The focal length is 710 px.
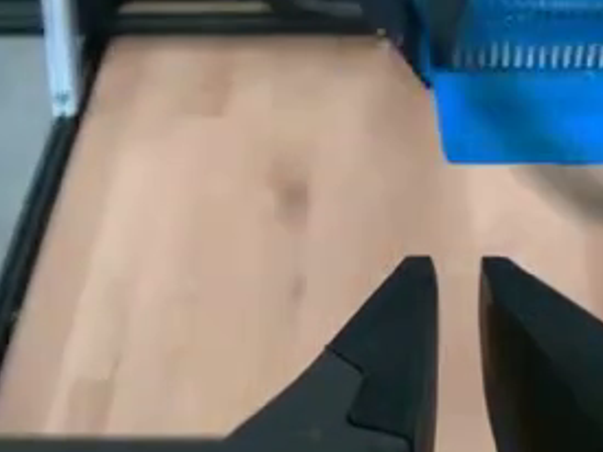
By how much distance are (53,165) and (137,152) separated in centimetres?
7.9

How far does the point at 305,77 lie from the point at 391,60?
0.090 meters

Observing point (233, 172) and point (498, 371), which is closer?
point (498, 371)

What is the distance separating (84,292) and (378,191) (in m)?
0.269

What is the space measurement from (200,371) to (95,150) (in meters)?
0.256

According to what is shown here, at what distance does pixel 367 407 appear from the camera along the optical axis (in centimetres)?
6.3

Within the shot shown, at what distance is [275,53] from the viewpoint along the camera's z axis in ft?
2.403

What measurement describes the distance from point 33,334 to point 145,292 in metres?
0.095

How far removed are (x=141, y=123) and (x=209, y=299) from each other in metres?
0.209

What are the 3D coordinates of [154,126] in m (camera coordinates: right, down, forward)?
(-0.143, -0.100, 0.706)

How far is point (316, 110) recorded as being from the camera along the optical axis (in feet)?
2.261

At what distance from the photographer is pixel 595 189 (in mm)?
608

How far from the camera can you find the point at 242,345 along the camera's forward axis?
1.914 ft

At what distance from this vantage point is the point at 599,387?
6.4 centimetres

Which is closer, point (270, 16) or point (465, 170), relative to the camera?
point (465, 170)

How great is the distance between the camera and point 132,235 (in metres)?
0.647

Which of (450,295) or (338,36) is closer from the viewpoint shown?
(450,295)

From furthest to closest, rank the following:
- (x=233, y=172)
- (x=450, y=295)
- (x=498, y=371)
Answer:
(x=233, y=172)
(x=450, y=295)
(x=498, y=371)

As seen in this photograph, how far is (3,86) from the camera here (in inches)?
73.58

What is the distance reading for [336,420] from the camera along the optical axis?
60 mm

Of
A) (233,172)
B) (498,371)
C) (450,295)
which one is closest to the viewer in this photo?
(498,371)

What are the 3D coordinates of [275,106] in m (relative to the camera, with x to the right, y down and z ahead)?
(-0.024, -0.120, 0.699)

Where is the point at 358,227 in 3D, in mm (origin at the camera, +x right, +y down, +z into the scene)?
(52, 0, 622)
